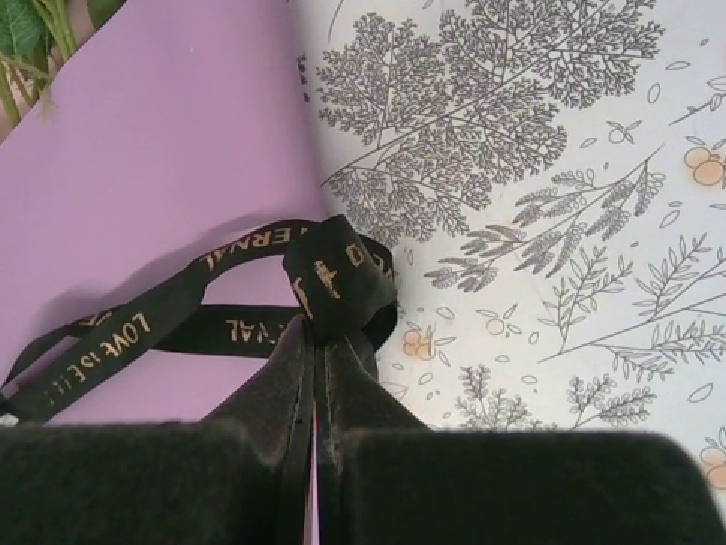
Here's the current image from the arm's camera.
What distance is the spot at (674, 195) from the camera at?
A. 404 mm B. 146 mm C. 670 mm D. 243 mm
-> D
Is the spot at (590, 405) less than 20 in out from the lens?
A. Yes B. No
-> A
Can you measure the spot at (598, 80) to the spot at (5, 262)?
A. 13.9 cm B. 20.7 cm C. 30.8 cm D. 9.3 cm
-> C
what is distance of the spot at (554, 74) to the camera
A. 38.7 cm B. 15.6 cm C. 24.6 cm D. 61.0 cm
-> C
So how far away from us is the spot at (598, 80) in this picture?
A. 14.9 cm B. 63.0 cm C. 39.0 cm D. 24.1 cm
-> D
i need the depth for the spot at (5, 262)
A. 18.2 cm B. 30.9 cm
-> B
